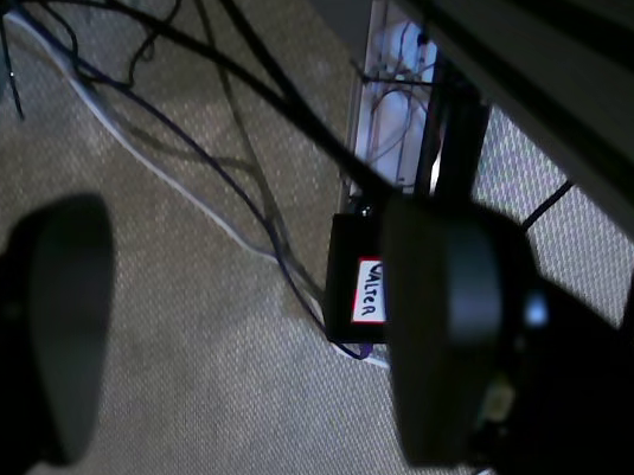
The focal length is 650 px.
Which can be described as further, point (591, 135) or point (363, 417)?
point (363, 417)

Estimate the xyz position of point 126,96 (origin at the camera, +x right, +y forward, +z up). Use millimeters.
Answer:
(-177, 588, 130)

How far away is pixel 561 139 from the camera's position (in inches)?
7.66

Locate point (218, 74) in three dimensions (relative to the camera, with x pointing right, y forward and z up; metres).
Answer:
(-0.090, 0.586, 0.148)

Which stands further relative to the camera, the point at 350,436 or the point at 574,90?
the point at 350,436

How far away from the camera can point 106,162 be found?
0.612 metres

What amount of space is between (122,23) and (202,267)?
0.804 feet

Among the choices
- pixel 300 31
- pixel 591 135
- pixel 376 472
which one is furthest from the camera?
pixel 376 472

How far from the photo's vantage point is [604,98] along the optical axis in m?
0.179

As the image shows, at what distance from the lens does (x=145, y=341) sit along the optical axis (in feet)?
2.272

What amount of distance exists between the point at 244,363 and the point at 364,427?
165mm

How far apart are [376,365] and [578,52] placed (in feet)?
1.843

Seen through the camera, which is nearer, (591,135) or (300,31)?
(591,135)

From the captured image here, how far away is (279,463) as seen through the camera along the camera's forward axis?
0.772m

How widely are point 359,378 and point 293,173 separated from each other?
250mm

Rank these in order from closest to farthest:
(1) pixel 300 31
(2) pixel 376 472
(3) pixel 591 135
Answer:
(3) pixel 591 135
(1) pixel 300 31
(2) pixel 376 472

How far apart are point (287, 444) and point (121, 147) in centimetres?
39.8

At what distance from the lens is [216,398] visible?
728 millimetres

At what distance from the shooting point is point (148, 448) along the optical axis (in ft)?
2.484

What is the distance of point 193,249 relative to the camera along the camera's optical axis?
65.1 cm

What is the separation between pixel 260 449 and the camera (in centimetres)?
76.2

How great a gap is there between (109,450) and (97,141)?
385 mm

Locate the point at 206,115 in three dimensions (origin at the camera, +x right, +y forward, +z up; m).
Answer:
(-0.104, 0.604, 0.114)
